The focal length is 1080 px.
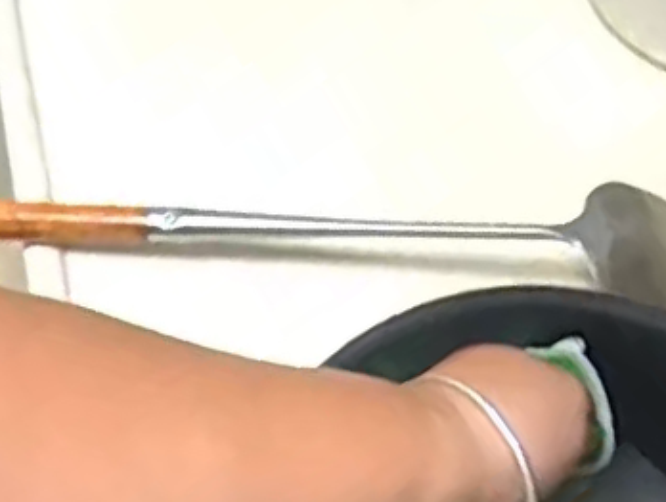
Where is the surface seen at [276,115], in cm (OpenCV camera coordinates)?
(-4.0, -9.6, 76.1)

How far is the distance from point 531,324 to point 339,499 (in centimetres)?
14.2

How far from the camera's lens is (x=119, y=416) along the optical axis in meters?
0.275

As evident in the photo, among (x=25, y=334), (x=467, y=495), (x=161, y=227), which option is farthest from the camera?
(x=161, y=227)

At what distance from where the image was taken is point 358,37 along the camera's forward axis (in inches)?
30.27

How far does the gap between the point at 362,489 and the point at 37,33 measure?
0.497 m

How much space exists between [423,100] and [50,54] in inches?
10.21

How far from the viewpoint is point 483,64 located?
0.760m

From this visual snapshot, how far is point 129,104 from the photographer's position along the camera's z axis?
72.4cm

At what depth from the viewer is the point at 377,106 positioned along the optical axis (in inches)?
30.12

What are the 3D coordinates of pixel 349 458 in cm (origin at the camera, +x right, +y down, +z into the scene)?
(0.5, 5.8, 30.7)

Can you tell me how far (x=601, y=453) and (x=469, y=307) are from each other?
8.2cm

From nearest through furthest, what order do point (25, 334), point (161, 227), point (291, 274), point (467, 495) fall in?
1. point (25, 334)
2. point (467, 495)
3. point (161, 227)
4. point (291, 274)

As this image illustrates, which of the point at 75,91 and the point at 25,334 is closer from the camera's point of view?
the point at 25,334

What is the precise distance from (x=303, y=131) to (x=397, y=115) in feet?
0.221

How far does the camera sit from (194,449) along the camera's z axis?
28.5cm

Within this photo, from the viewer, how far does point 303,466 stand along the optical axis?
301 millimetres

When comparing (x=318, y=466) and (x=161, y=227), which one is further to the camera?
(x=161, y=227)

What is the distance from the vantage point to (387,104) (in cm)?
76.6

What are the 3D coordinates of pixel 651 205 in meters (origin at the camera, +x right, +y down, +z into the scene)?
(0.178, -0.025, 0.608)

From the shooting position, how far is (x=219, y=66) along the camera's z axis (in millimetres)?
756

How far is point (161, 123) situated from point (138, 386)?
0.468m
